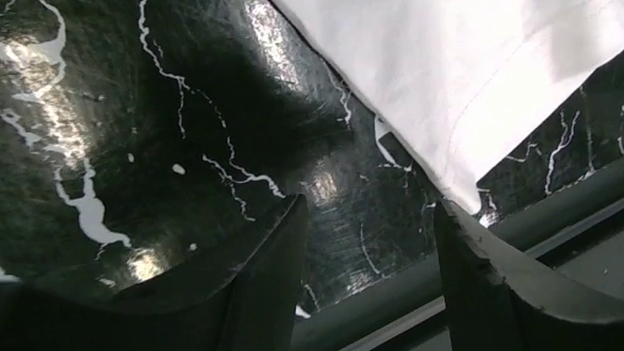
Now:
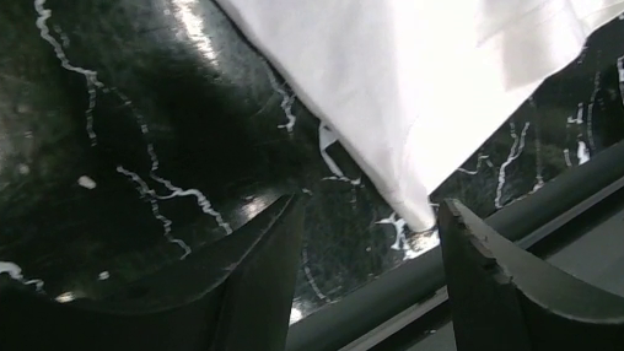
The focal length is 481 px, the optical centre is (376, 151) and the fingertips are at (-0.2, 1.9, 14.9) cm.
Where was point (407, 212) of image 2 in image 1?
[456, 197]
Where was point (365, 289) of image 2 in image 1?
[417, 266]
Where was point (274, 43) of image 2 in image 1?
[332, 48]
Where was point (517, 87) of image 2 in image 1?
[566, 78]
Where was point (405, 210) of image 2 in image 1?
[454, 195]
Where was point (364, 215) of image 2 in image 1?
[416, 199]
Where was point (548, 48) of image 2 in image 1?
[596, 40]
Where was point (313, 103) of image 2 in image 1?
[367, 99]
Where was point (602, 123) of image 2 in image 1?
out of view
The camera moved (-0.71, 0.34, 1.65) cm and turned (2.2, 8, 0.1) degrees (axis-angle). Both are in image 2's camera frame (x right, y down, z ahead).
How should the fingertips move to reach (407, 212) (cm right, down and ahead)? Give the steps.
Same point in image 1: (456, 197)
Lens distortion: small
Corrected for the turn = (456, 197) rotated by (-2.2, -8, -0.1) degrees = (388, 215)
Disparity in x = 388 - 407 = -19 px
Pixels from centre = 388 - 376 = 12 px
Depth = (focal length × move right - pixels from centre × move ahead) / disparity = (481 × (-0.71) - 12 × 1.65) / (-19) = (-341.51 - 19.8) / (-19) = -361.31 / (-19) = 19.0 cm
Right of the camera = (x - centre x) × depth / focal length = (407 - 376) × 19.0 / 481 = 1.2 cm
Down from the camera = (y - centre y) × depth / focal length = (212 - 151) × 19.0 / 481 = 2.4 cm
Offset = (right, down, depth) - fingertips = (1.2, 2.4, 19.0) - (-0.2, 1.9, 14.9) = (1.4, 0.5, 4.1) cm
Is that point where the fingertips would close? no
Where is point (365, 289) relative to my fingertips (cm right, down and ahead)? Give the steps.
Same point in image 1: (417, 266)
Lens distortion: small
Corrected for the turn = (417, 266) rotated by (-2.2, -8, -0.1) degrees = (350, 285)
Disparity in x = 350 - 365 = -15 px
Pixels from centre = 350 - 376 = -26 px
Depth = (focal length × move right - pixels from centre × move ahead) / disparity = (481 × (-0.71) - (-26) × 1.65) / (-15) = (-341.51 - (-42.9)) / (-15) = -298.61 / (-15) = 19.9 cm
Right of the camera = (x - centre x) × depth / focal length = (365 - 376) × 19.9 / 481 = -0.5 cm
Down from the camera = (y - centre y) × depth / focal length = (289 - 151) × 19.9 / 481 = 5.7 cm
Offset = (right, down, depth) - fingertips = (-0.5, 5.7, 19.9) - (-0.2, 1.9, 14.9) = (-0.3, 3.8, 5.0) cm
Is that point where the fingertips would close? no
